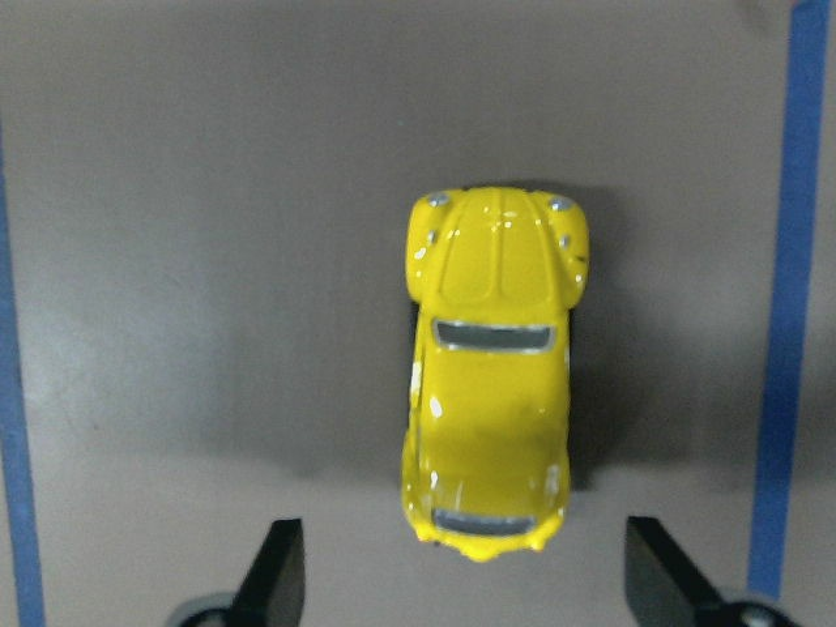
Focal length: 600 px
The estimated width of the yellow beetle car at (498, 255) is 4 cm.
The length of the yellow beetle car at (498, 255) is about 10 cm.
